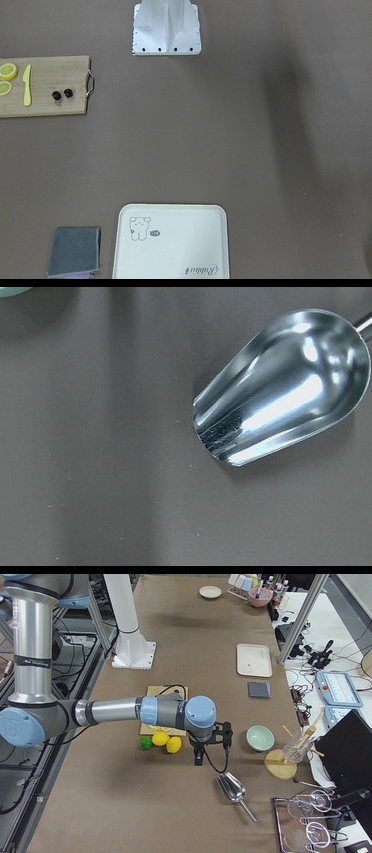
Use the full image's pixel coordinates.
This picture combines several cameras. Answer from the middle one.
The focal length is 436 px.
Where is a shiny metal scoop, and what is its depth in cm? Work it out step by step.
Position in the image: (285, 387)
Edge pixels: (302, 310), (352, 411)
Span in the image = sqrt((352 - 302)^2 + (411 - 310)^2) = 113 px
Physical span: about 9.2 cm
Distance = focal length * physical span / span in the image = 436 * 9.2 / 113 = 35.5 cm
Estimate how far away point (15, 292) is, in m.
0.39
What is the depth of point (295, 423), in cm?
36.3
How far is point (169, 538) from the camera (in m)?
0.40
